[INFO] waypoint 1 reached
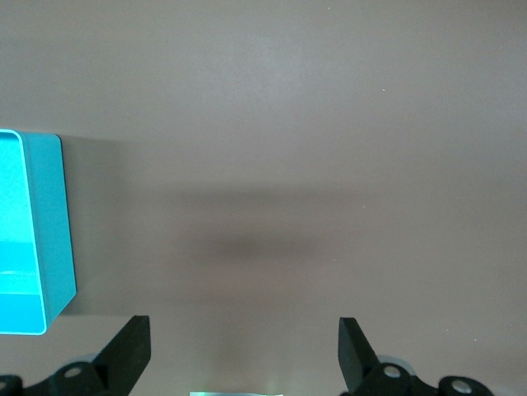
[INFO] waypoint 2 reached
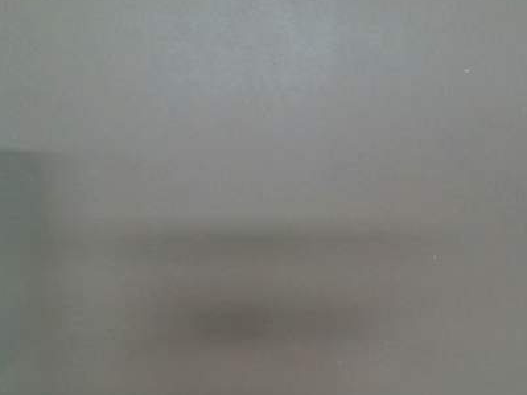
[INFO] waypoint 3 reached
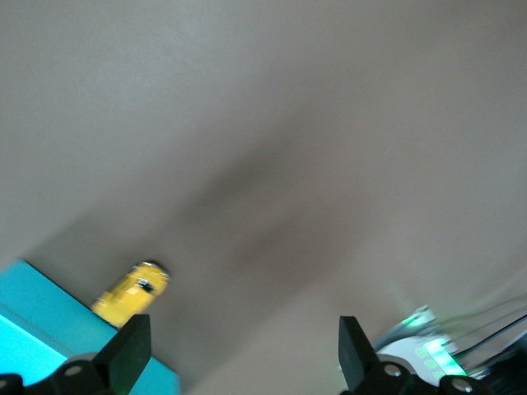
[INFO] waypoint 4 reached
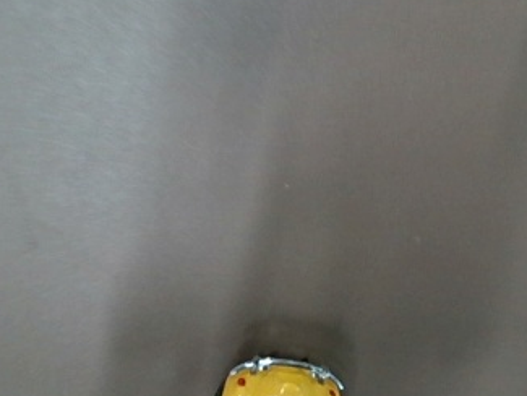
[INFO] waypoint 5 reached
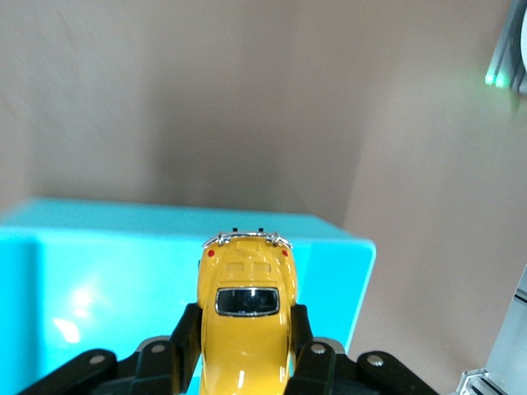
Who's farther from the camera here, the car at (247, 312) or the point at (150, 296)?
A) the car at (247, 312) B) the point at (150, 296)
B) the point at (150, 296)
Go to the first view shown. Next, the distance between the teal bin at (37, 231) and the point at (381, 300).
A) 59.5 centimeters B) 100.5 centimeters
A) 59.5 centimeters
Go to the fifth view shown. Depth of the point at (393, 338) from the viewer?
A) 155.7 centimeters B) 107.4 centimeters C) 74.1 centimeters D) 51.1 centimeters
D) 51.1 centimeters
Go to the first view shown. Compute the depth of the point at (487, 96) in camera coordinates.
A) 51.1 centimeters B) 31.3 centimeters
A) 51.1 centimeters
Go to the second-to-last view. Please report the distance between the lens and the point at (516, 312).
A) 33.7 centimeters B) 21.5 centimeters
B) 21.5 centimeters
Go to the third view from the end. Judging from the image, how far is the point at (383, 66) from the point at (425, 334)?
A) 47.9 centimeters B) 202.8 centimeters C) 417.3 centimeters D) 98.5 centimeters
A) 47.9 centimeters
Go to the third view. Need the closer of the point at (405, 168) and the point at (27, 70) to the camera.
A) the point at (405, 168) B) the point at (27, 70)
B) the point at (27, 70)
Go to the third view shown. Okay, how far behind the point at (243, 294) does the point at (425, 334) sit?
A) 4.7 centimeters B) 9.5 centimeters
B) 9.5 centimeters
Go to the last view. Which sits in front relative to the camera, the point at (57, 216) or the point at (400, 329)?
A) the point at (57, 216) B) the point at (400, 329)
A) the point at (57, 216)
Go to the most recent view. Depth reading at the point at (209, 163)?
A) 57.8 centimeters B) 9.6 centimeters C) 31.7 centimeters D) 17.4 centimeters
C) 31.7 centimeters
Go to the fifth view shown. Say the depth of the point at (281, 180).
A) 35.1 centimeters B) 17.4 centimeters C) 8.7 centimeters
A) 35.1 centimeters
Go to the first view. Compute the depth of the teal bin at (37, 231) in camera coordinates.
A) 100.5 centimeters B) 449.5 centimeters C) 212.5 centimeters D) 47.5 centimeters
D) 47.5 centimeters
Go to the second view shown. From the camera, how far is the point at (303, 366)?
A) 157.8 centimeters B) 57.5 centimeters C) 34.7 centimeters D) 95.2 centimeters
B) 57.5 centimeters
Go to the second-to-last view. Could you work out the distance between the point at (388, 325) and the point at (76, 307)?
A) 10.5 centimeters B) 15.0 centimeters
A) 10.5 centimeters
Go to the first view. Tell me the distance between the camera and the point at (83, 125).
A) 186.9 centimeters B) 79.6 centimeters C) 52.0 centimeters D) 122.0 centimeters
C) 52.0 centimeters
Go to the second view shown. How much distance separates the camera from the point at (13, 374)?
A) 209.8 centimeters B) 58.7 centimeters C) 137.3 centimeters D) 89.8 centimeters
B) 58.7 centimeters
